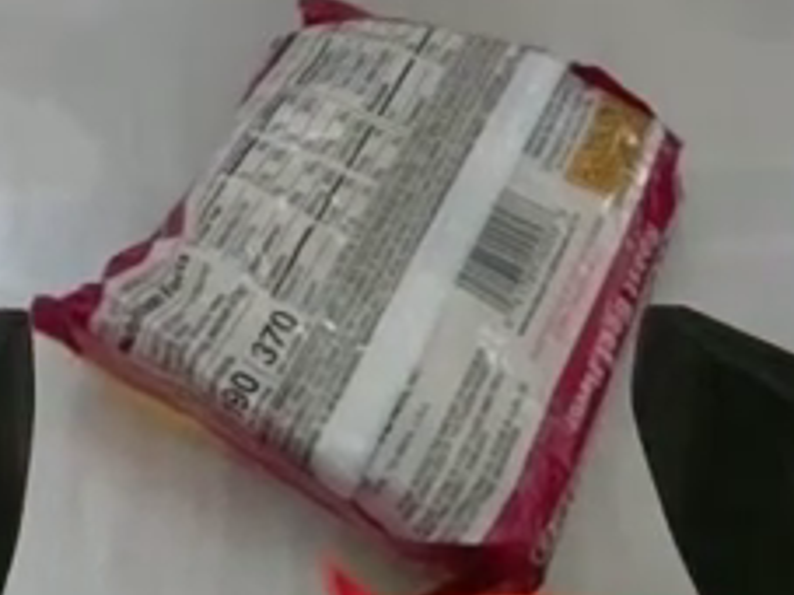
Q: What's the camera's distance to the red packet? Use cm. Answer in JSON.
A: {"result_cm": 23.6}
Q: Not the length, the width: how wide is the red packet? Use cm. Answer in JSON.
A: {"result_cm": 9.3}
